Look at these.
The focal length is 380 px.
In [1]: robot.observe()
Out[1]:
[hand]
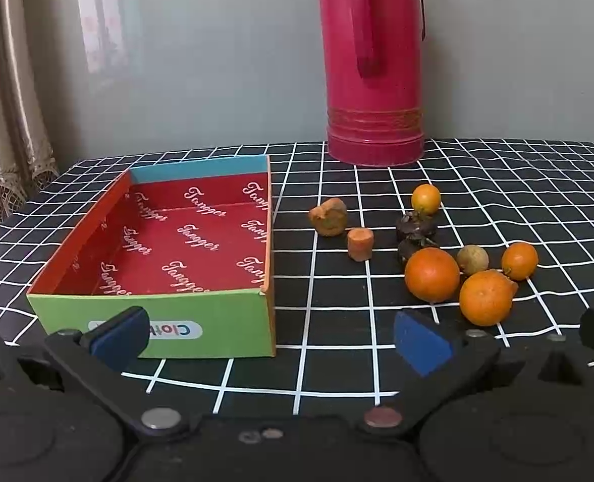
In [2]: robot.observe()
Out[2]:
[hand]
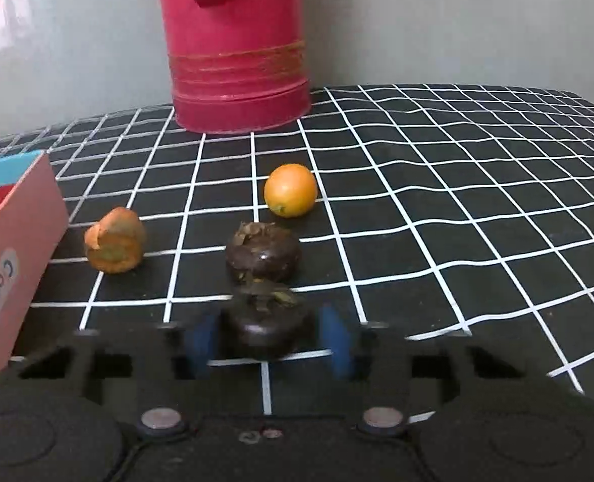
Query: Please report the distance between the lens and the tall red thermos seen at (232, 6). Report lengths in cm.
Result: 26.8
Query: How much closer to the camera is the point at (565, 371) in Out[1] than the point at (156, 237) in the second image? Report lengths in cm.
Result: 14.6
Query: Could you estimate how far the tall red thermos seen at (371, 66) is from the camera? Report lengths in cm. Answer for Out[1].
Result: 42.1
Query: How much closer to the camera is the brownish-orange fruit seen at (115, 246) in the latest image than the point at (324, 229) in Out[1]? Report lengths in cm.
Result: 16.8
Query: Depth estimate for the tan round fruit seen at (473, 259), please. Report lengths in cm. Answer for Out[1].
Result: 27.3
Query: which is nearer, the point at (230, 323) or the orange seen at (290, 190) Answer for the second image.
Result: point at (230, 323)
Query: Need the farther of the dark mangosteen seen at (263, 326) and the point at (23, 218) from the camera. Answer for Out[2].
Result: point at (23, 218)
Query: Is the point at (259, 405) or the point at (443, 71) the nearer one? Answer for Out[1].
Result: point at (259, 405)
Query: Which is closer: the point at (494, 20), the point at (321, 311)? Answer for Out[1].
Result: point at (321, 311)
